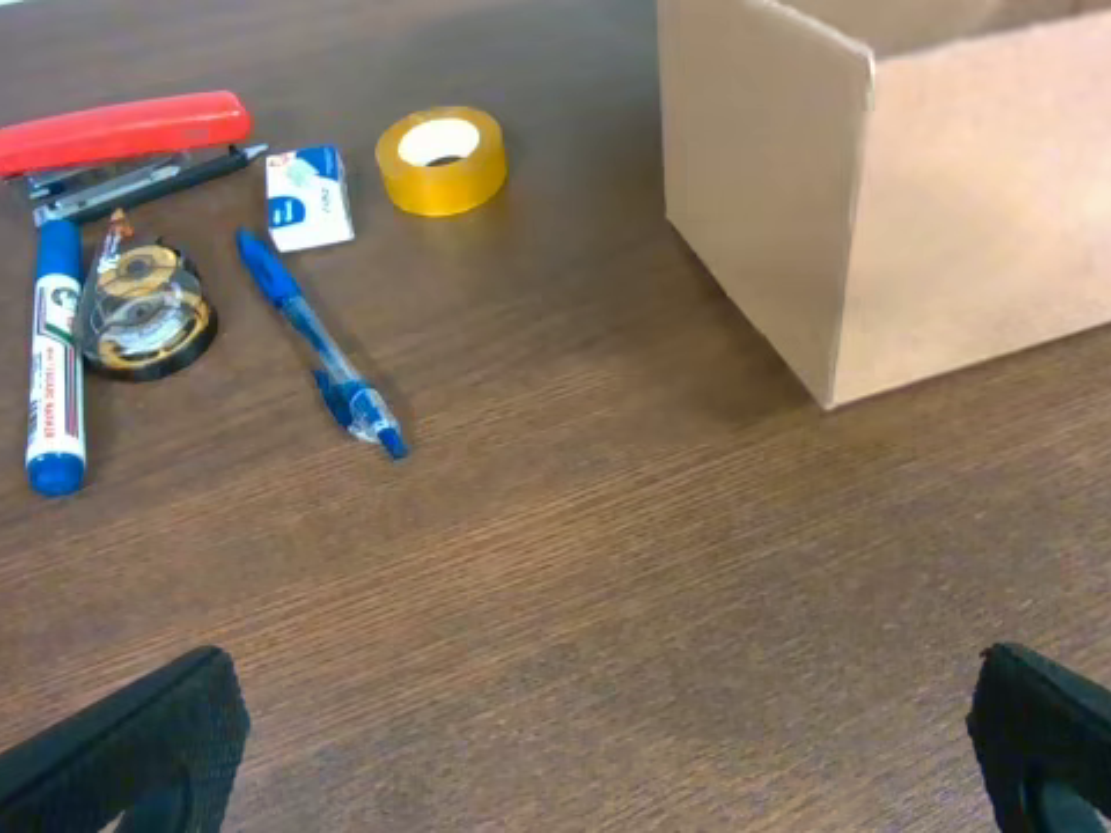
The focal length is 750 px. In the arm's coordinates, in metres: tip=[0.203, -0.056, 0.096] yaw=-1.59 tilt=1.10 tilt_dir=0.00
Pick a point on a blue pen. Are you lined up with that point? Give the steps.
Blue pen: pixel (355, 403)
Spot straight below the gripper: (630, 825)
Error right in the picture ≈ -0.092 m
Error up in the picture ≈ 0.125 m
Picture right, in the arm's axes = (cos(yaw), sin(yaw)) = (cos(-1.59), sin(-1.59)) = (-0.019, -1.000)
Picture up, in the arm's axes = (-sin(yaw), cos(yaw)) = (1.000, -0.019)
Move = error right * picture right + error up * picture up = -0.092 * (-0.019, -1.000) + 0.125 * (1.000, -0.019) = (0.127, 0.090) m
Goal = tip + move = (0.203, -0.056) + (0.127, 0.090) = (0.330, 0.034) m
Distance to move = sqrt(0.127^2 + 0.090^2) = 0.156 m
Lined up (within 0.02 m)? 0.156 >= 0.02, so no
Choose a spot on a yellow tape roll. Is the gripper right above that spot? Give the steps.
Yellow tape roll: pixel (443, 158)
Spot straight below the gripper: (630, 825)
Error right in the picture ≈ -0.078 m
Error up in the picture ≈ 0.251 m
Picture right, in the arm's axes = (cos(yaw), sin(yaw)) = (cos(-1.59), sin(-1.59)) = (-0.019, -1.000)
Picture up, in the arm's axes = (-sin(yaw), cos(yaw)) = (1.000, -0.019)
Move = error right * picture right + error up * picture up = -0.078 * (-0.019, -1.000) + 0.251 * (1.000, -0.019) = (0.252, 0.073) m
Goal = tip + move = (0.203, -0.056) + (0.252, 0.073) = (0.455, 0.017) m
Distance to move = sqrt(0.252^2 + 0.073^2) = 0.262 m
Lined up (within 0.02 m)? 0.262 >= 0.02, so no
